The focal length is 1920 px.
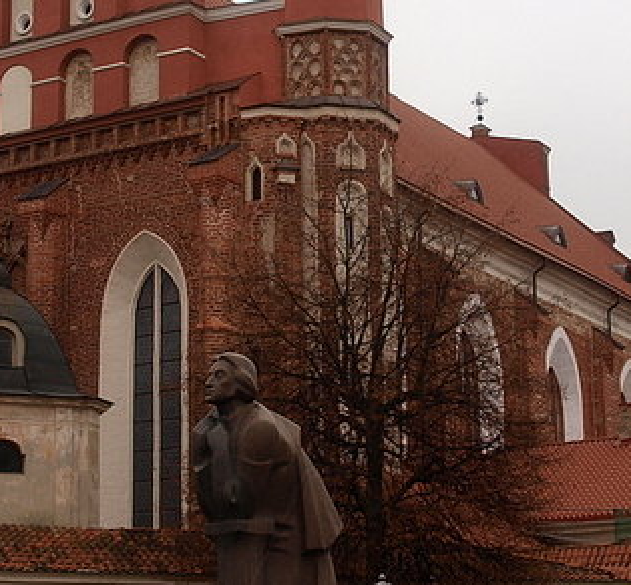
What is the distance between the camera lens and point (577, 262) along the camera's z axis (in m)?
48.0

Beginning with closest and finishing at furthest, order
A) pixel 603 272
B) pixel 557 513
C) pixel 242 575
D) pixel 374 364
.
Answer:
pixel 242 575
pixel 374 364
pixel 557 513
pixel 603 272

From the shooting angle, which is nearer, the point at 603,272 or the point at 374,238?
the point at 374,238

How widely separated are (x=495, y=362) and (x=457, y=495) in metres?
2.87

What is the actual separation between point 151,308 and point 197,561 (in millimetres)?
6812

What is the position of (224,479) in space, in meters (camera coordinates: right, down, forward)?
(-0.60, 1.23, 12.69)

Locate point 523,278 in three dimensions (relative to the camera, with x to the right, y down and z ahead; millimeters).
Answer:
(4518, -310, 42080)

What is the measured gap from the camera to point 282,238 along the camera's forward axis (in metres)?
30.3

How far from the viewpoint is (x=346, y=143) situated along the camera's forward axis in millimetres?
30894

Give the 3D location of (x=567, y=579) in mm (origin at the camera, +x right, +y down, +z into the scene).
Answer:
(3537, 4034, 27305)

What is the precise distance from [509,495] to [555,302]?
54.2 ft

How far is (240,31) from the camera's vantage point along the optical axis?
32.5m

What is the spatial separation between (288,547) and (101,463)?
63.7ft

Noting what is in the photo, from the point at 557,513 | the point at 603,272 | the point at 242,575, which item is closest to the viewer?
the point at 242,575

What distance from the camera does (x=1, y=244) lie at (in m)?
33.5

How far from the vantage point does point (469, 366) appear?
1141 inches

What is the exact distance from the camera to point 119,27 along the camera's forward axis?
33.4 metres

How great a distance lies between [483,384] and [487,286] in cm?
1079

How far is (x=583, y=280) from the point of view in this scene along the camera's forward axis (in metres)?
45.4

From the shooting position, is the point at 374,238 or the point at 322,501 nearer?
the point at 322,501

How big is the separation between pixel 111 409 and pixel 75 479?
6.65 ft

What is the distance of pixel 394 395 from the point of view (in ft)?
92.3
